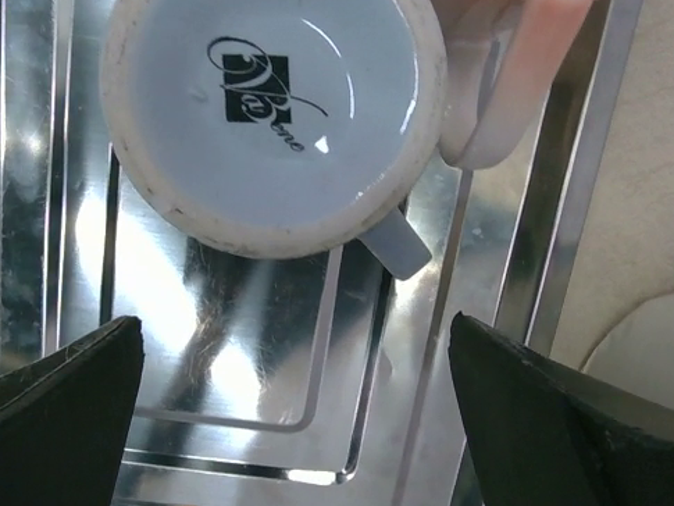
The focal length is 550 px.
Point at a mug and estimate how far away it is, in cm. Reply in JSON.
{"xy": [275, 60], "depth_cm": 10.9}
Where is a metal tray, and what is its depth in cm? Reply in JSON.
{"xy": [296, 446], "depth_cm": 22.9}
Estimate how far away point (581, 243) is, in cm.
21.1
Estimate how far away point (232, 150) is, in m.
0.112
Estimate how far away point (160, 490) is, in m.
0.233
